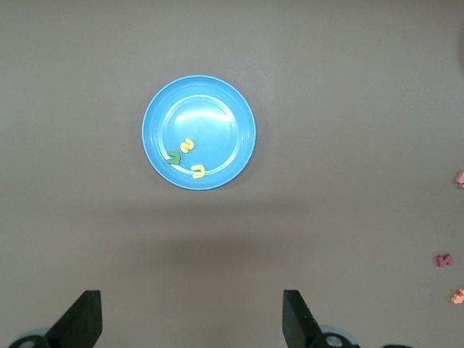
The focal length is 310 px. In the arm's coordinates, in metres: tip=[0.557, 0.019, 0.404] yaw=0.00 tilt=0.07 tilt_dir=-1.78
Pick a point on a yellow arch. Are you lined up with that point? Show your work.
Yellow arch: pixel (198, 171)
Spot straight below the gripper: (210, 180)
Error right in the picture: about -0.021 m
Error up in the picture: about 0.014 m
Picture right, in the arm's axes = (cos(yaw), sin(yaw)) = (cos(0.00), sin(0.00)) = (1.000, 0.000)
Picture up, in the arm's axes = (-sin(yaw), cos(yaw)) = (0.000, 1.000)
Move = error right * picture right + error up * picture up = -0.021 * (1.000, 0.000) + 0.014 * (0.000, 1.000) = (-0.021, 0.014) m
Target = tip + move = (0.557, 0.019) + (-0.021, 0.014) = (0.536, 0.033) m
Length of the move = sqrt((-0.021)^2 + 0.014^2) = 0.025 m
Lined up (within 0.02 m)? 0.025 >= 0.02, so no
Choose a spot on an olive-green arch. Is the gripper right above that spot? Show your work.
Olive-green arch: pixel (173, 157)
Spot straight below the gripper: (210, 180)
Error right in the picture: about -0.066 m
Error up in the picture: about 0.041 m
Picture right, in the arm's axes = (cos(yaw), sin(yaw)) = (cos(0.00), sin(0.00)) = (1.000, 0.000)
Picture up, in the arm's axes = (-sin(yaw), cos(yaw)) = (0.000, 1.000)
Move = error right * picture right + error up * picture up = -0.066 * (1.000, 0.000) + 0.041 * (0.000, 1.000) = (-0.066, 0.041) m
Target = tip + move = (0.557, 0.019) + (-0.066, 0.041) = (0.491, 0.060) m
Length of the move = sqrt((-0.066)^2 + 0.041^2) = 0.078 m
Lined up (within 0.02 m)? 0.078 >= 0.02, so no
